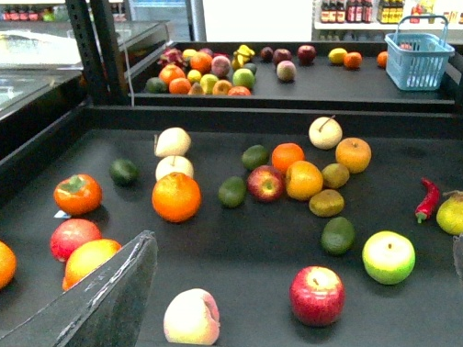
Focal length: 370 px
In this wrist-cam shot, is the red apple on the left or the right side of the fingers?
right
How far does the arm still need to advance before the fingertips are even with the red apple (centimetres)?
27.6 cm
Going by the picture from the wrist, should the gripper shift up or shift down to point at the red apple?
down
